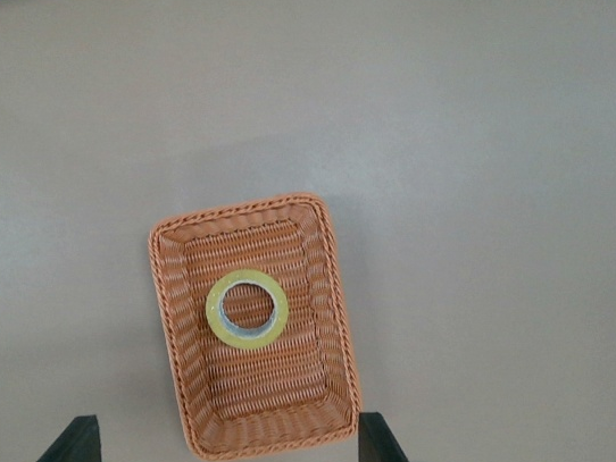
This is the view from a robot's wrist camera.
Query: Would placing the basket near (284, 395) require more free space than placing the tape?
Result: Yes.
Query: Would it be wrong to call the tape the smaller one compared with the basket near (284, 395)?
Result: No.
